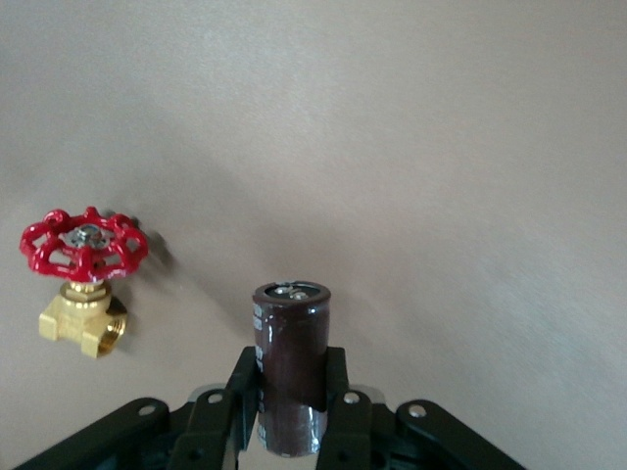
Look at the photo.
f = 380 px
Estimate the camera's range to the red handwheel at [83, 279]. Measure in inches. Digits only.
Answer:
6.3
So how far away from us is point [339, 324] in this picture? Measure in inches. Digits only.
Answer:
7.8
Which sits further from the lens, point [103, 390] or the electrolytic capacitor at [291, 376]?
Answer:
point [103, 390]
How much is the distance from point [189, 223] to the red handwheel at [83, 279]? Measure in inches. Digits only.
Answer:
2.2
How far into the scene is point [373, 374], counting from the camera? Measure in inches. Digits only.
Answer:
7.9
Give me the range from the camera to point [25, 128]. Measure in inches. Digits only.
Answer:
7.9
